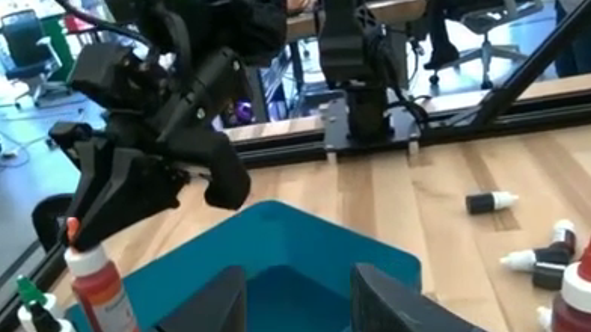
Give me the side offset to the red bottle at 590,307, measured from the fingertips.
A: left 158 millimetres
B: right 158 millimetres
B
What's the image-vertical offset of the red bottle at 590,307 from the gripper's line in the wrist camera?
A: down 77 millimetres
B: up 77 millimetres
A
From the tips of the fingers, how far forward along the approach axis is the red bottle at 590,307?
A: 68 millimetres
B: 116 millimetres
B
